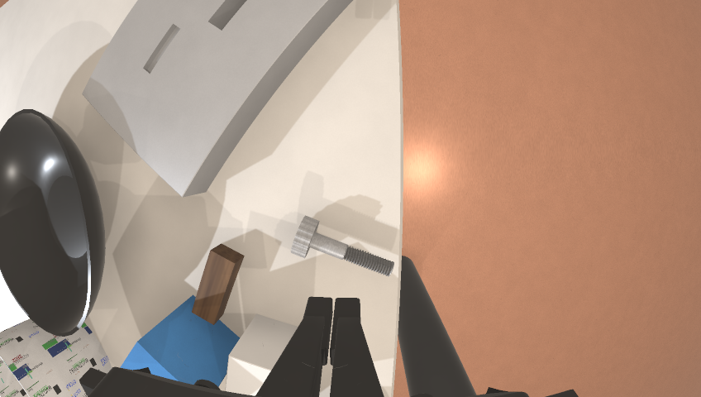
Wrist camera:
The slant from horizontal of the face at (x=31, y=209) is 35°.
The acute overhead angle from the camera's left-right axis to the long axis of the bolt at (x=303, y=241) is 21°.
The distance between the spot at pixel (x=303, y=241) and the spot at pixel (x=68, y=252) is 23.6 centimeters.
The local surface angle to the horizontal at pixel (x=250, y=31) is 0°.
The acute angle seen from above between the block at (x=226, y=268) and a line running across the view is 65°.
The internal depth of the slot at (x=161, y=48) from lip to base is 0.5 centimeters.
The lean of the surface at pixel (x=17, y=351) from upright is 2°.
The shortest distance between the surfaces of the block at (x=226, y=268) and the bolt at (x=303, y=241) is 3.7 centimeters.
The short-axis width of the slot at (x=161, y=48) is 0.8 centimeters.
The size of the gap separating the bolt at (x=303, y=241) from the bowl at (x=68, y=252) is 13.1 centimeters.
